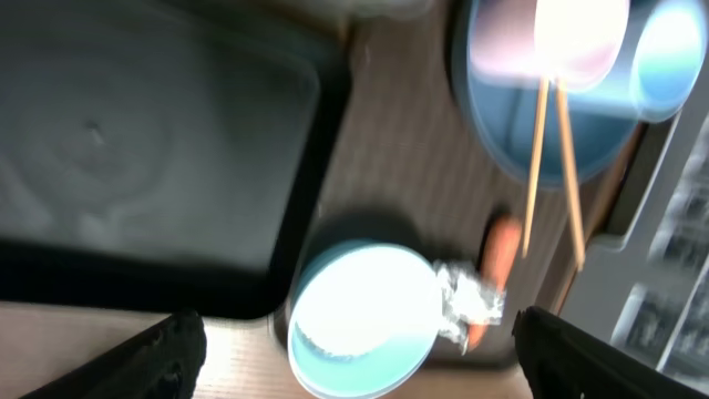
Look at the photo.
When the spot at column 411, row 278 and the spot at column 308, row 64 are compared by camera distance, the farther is the spot at column 411, row 278.
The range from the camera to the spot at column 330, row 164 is 24.8 cm.
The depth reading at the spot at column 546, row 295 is 39.3 cm.
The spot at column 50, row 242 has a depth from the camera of 21.7 cm.
